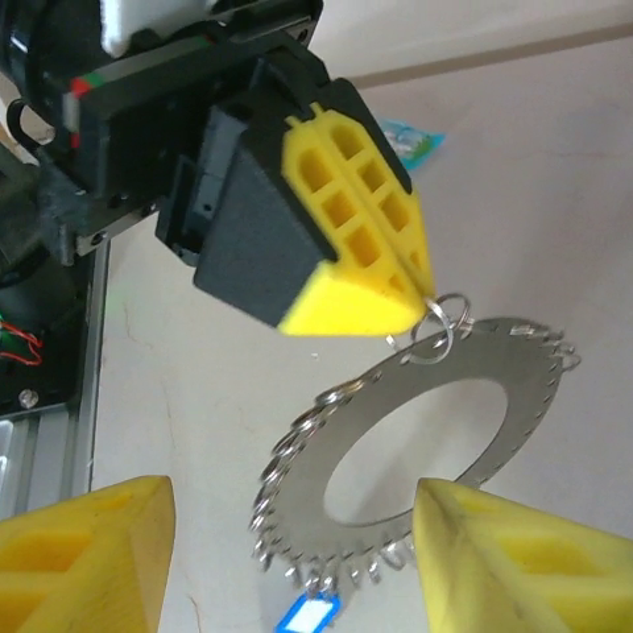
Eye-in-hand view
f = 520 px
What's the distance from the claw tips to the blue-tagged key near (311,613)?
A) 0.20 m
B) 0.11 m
A
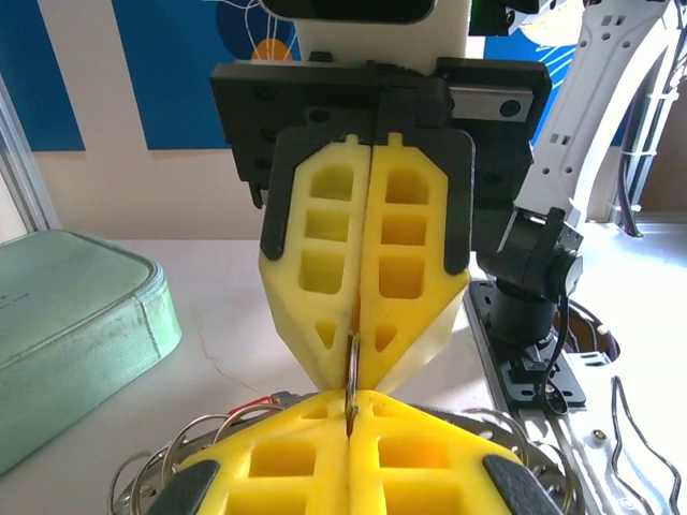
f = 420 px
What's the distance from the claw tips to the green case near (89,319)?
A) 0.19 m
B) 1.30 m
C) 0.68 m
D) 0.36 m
D
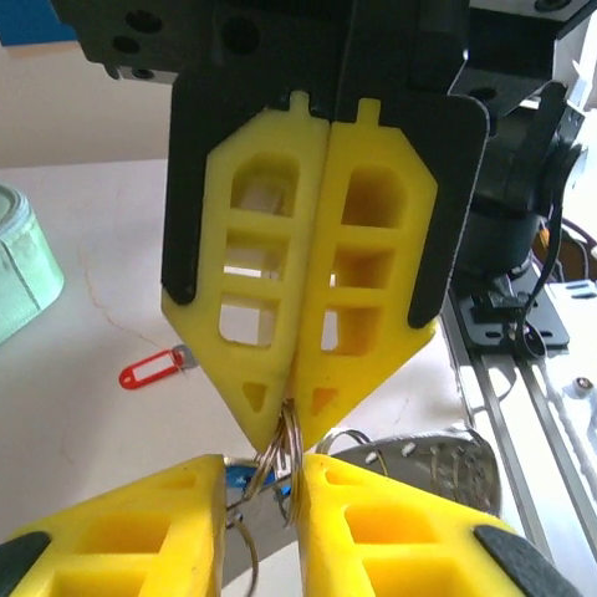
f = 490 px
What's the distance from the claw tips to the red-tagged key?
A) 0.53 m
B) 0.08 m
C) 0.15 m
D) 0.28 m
D
